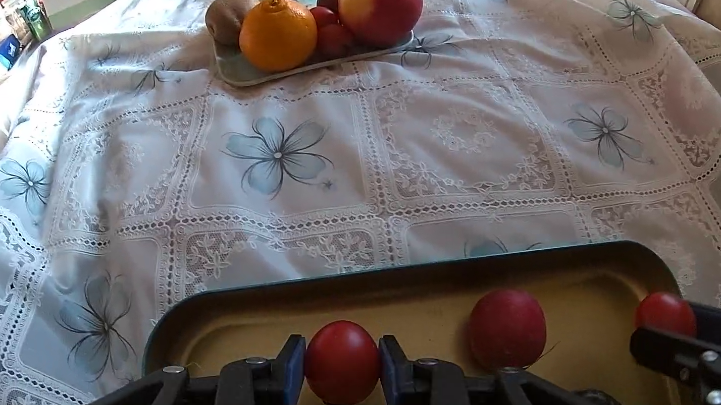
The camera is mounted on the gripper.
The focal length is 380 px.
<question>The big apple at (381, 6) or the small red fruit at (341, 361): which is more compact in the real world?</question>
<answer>the small red fruit</answer>
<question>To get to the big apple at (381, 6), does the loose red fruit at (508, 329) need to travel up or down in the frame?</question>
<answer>up</answer>
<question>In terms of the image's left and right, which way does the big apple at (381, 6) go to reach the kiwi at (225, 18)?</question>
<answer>left</answer>
